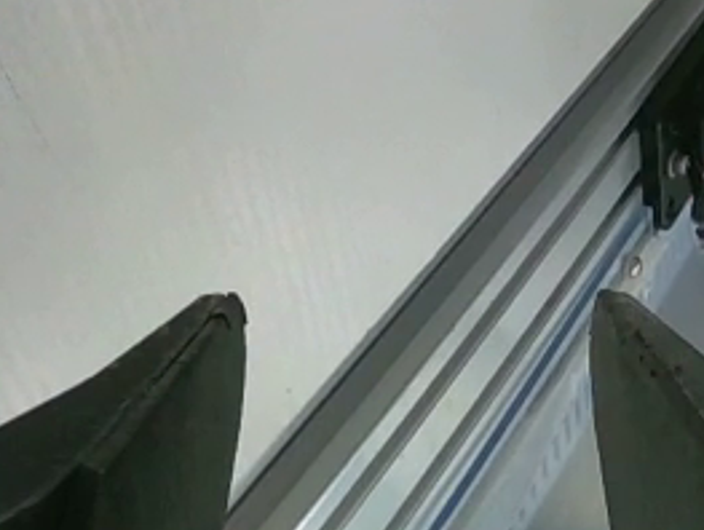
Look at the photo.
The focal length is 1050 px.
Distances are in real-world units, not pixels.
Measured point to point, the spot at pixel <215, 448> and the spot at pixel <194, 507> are 0.012 m apart.
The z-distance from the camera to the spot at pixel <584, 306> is 0.450 m.
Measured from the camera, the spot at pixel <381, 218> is 0.306 m away.
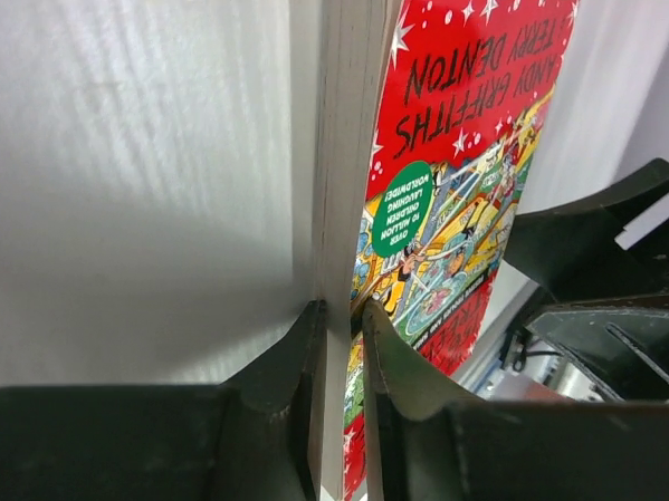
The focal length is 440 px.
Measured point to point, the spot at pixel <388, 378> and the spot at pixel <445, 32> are 0.082 m apart.
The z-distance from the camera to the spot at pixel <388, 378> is 0.082 m.
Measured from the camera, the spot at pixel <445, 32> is 0.105 m away.
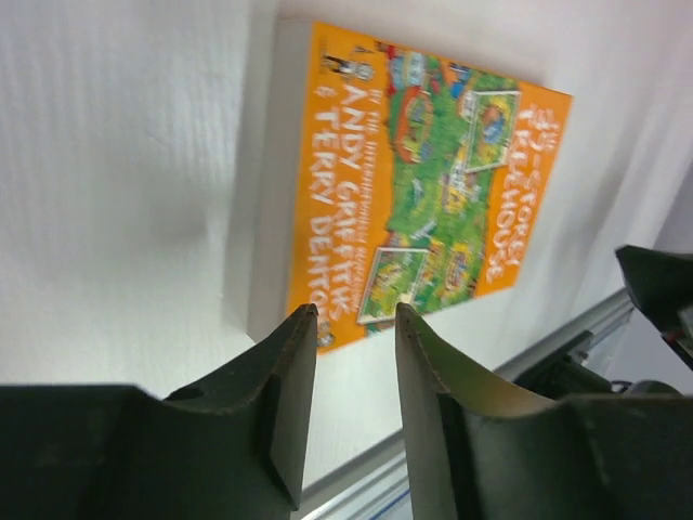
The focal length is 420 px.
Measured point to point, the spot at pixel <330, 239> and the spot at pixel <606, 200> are 0.379 m apart.
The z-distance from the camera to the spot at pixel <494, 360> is 0.410 m.
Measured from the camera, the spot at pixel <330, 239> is 0.170 m away.
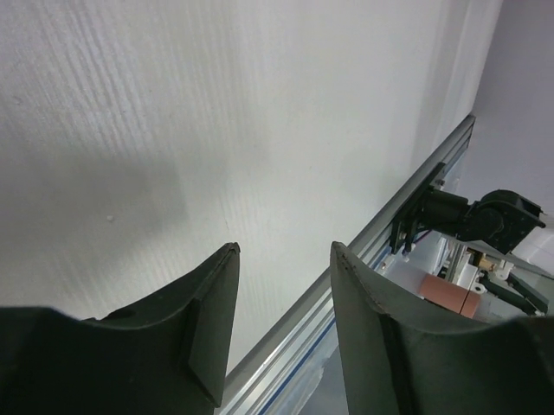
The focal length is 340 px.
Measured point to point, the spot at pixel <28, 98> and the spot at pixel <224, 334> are 0.095 m apart.
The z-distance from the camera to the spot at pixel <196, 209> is 0.166 m.
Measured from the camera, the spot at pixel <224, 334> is 0.116 m away.
